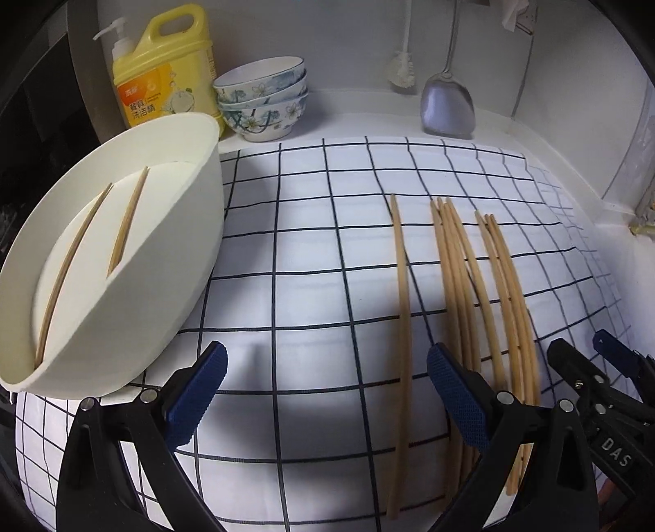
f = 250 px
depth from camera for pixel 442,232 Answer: Somewhere near 18.9 centimetres.
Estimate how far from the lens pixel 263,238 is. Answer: Around 18.5 centimetres.
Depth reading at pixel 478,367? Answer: It's about 12.7 centimetres away.
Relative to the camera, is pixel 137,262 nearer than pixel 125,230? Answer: yes
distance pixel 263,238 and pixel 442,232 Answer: The distance is about 14.3 centimetres.
